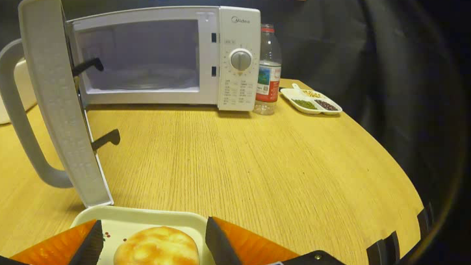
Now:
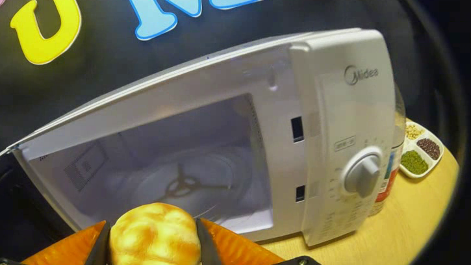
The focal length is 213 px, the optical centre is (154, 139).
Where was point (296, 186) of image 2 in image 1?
[211, 66]
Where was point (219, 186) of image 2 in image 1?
[172, 80]
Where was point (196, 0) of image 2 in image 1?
out of view
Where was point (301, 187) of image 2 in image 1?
[214, 67]
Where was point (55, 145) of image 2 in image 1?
[103, 25]
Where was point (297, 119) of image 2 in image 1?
[214, 34]
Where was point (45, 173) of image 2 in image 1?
[80, 44]
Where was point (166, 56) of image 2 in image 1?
hidden
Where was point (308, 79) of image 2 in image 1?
[219, 18]
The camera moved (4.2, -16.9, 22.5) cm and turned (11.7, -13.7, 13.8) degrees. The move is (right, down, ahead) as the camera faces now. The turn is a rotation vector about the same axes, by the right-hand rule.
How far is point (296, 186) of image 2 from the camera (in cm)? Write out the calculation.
In image 1: (211, 66)
Lens distortion: too large to triangulate
Depth ≈ 15.6 cm
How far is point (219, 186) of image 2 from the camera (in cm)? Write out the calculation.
In image 1: (172, 80)
Lens distortion: too large to triangulate
Depth ≈ 30.3 cm
